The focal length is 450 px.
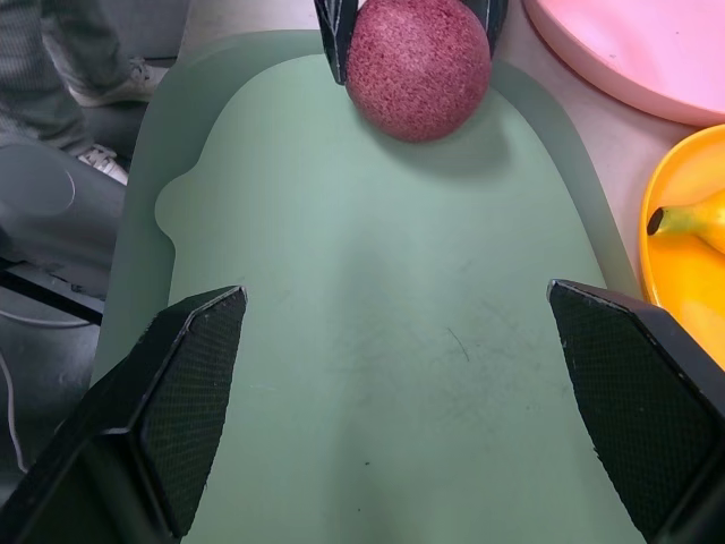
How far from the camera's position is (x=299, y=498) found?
140mm

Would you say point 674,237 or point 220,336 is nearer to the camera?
point 220,336

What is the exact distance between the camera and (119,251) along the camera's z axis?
6.46 inches

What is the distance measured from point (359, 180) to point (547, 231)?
0.279 ft

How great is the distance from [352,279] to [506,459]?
8.4 centimetres

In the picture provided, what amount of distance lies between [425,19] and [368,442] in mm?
153

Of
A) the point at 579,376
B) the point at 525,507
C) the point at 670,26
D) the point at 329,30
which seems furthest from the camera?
the point at 670,26

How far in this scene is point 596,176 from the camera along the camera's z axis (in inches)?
8.40

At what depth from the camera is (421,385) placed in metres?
0.161

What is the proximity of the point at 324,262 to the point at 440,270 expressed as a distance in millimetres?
47

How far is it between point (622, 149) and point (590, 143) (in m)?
0.017

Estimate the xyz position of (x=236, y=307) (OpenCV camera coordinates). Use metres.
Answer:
(-0.026, 0.008, 0.095)

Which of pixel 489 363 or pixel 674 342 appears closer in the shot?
pixel 674 342

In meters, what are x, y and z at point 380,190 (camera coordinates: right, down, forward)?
(0.010, -0.034, 0.191)

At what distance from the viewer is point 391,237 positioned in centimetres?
18.3

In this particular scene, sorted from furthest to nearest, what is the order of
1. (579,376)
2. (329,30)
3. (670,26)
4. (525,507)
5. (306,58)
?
(670,26) > (306,58) > (329,30) > (525,507) > (579,376)

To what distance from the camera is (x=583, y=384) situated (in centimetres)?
8.7

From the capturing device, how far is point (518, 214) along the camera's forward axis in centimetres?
19.7

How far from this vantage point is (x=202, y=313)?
0.078 m

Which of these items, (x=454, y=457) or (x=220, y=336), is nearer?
(x=220, y=336)

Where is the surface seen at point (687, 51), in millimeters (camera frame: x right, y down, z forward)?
(193, -129, 259)

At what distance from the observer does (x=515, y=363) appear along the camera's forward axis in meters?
0.169

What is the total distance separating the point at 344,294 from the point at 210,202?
0.065 meters
